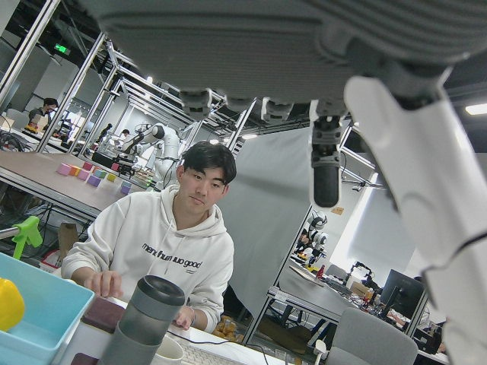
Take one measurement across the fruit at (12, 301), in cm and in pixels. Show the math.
True size ≈ 7.4 cm
Edge pixels: (12, 282), (12, 326)
Size in the image = 326 − 282 = 44 px
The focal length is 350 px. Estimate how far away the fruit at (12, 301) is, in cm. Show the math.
Depth = focal length × true size / size in the image = 350 × 7.4 / 44 = 58.9 cm
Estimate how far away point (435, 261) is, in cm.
12.2
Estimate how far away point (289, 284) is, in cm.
254.2
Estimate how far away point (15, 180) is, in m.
1.764
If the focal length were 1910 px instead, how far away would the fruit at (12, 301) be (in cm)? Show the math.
Depth = focal length × true size / size in the image = 1910 × 7.4 / 44 = 321.2 cm
